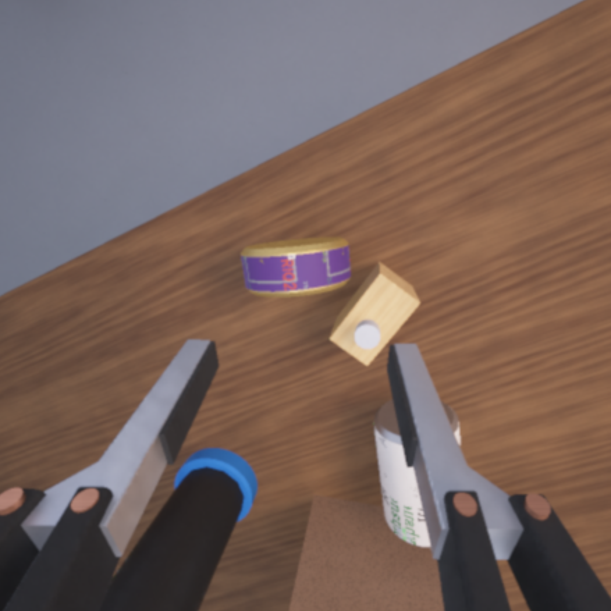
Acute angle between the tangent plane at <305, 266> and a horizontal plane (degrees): 21 deg
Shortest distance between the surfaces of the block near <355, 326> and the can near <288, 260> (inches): 0.6 inches
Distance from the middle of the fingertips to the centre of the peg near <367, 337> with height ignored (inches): 1.8 inches
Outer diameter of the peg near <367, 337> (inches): 0.7 inches
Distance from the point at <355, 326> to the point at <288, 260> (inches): 2.9 inches
